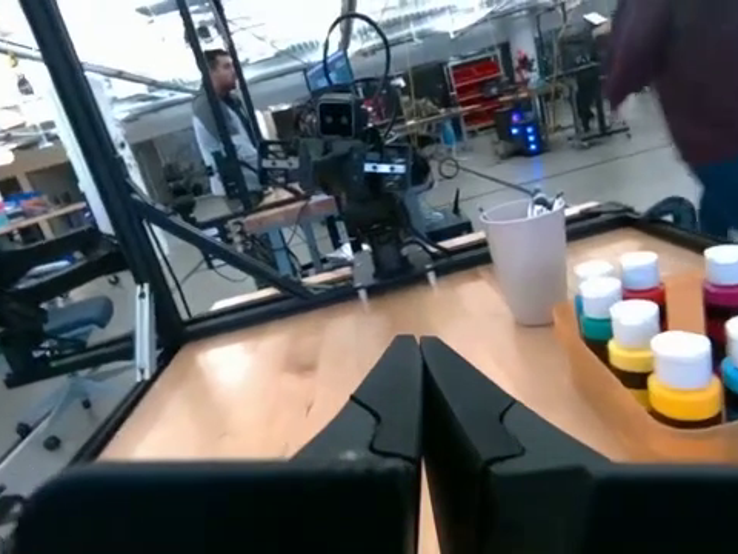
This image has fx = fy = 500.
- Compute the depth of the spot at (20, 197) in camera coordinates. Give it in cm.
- 461.7 cm
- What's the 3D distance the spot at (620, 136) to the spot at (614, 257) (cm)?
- 579.2 cm
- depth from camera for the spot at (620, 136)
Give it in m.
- 5.612 m
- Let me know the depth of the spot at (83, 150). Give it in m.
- 0.697 m
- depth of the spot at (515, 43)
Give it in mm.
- 5353 mm
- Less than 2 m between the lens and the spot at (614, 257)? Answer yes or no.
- yes
